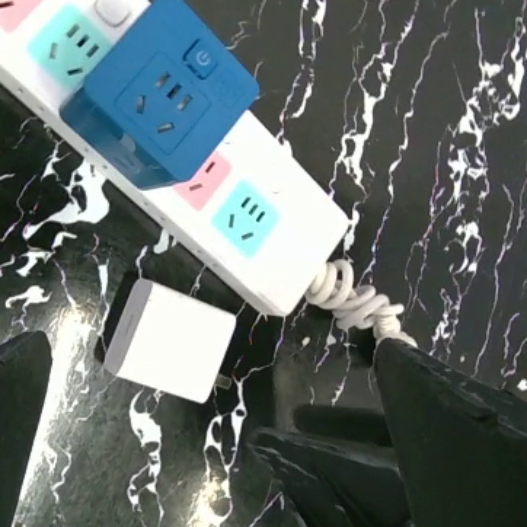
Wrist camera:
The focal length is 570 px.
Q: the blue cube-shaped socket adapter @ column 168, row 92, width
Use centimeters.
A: 7.3 cm
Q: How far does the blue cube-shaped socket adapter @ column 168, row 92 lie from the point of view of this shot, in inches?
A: 9.3 in
